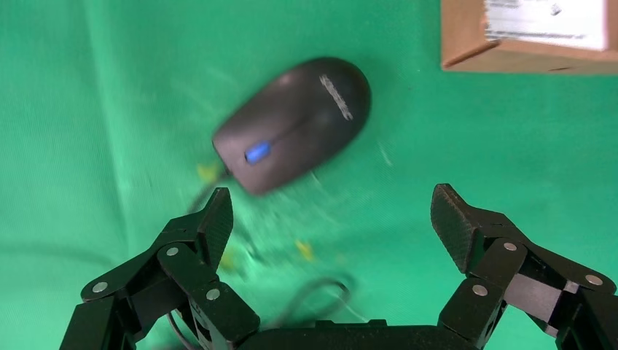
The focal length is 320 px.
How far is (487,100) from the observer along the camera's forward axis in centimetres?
24.1

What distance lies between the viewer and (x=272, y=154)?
0.204m

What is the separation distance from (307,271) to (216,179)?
0.294ft

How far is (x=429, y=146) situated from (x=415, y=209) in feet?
0.158

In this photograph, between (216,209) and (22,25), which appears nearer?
(216,209)

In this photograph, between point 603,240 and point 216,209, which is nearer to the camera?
point 216,209

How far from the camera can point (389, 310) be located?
0.776 feet

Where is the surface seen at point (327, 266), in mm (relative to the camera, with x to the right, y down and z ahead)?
(12, 63, 227)

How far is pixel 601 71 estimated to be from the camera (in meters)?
0.248

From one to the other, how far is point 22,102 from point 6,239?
83mm

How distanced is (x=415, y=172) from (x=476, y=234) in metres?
0.127

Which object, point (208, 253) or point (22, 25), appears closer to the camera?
point (208, 253)

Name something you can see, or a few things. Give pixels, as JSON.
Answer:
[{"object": "mouse cord", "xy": [304, 292]}]

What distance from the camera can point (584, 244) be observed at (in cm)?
26.2

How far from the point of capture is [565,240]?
0.258 metres

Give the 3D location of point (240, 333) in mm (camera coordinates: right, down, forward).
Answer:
(-16, 34, 70)

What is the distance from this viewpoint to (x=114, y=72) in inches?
7.74

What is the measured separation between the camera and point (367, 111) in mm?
220
